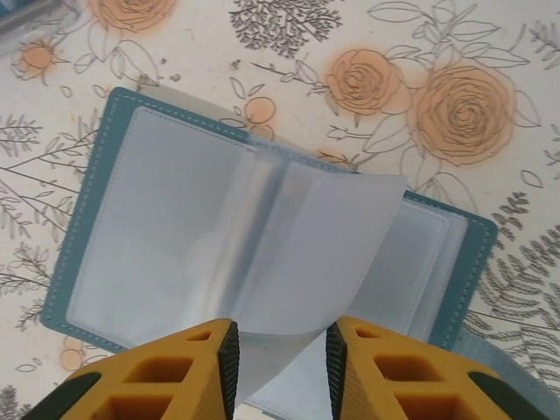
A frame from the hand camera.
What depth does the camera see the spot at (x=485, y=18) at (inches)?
About 5.2 in.
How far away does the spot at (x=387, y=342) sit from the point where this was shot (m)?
About 0.075 m.
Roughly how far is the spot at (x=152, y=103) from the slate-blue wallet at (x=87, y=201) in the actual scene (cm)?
About 4.9 cm.
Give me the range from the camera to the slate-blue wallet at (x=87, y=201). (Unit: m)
About 0.143 m.
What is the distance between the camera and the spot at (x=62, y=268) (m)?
About 0.143 m.
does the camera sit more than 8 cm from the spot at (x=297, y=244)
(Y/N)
Y.
